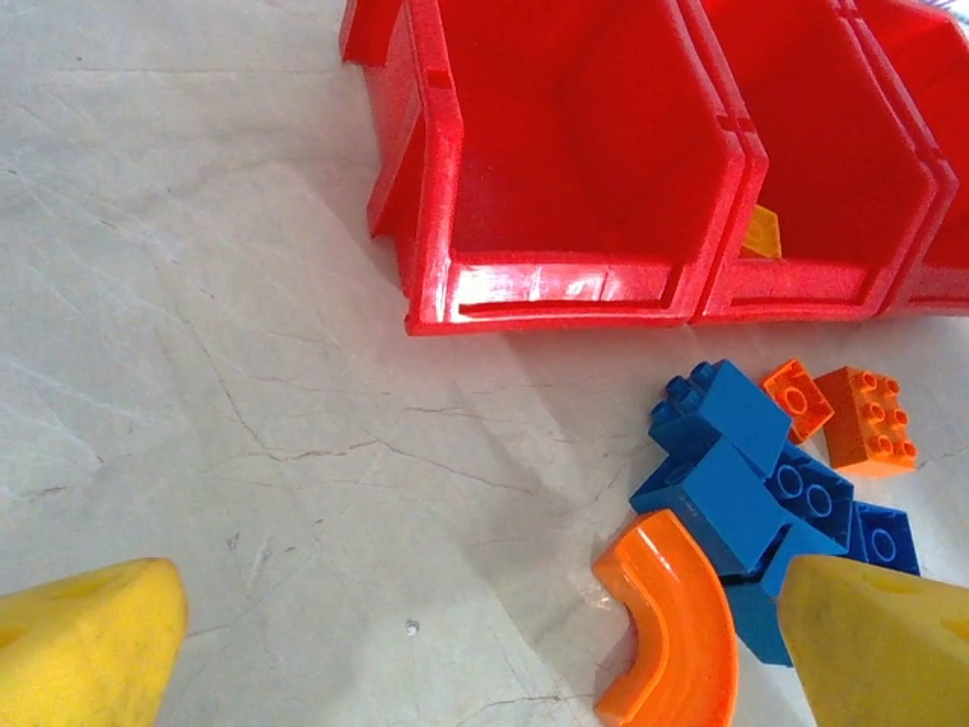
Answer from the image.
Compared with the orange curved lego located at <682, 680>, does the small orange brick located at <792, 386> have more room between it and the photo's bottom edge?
Yes.
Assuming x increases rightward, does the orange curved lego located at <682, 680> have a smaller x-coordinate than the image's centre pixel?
No.
